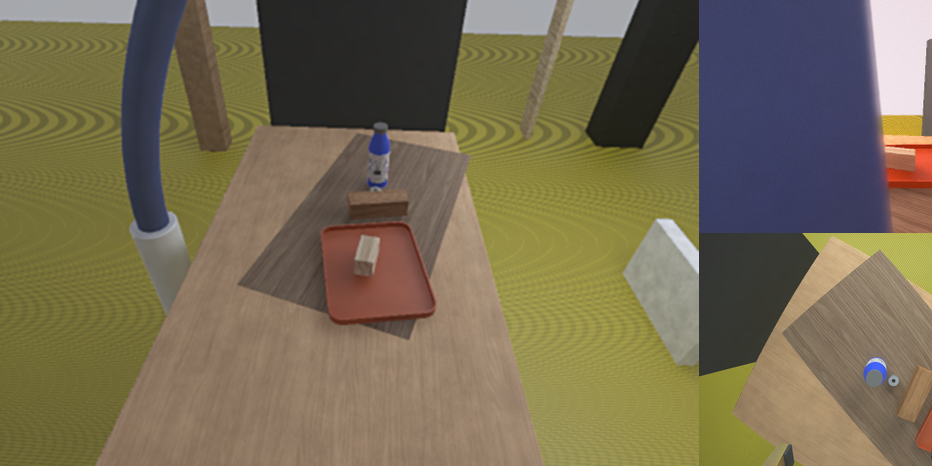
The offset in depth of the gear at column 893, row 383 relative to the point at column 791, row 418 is -93 millimetres.
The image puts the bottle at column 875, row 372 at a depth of 421 millimetres.
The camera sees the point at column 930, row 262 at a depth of 1289 millimetres.
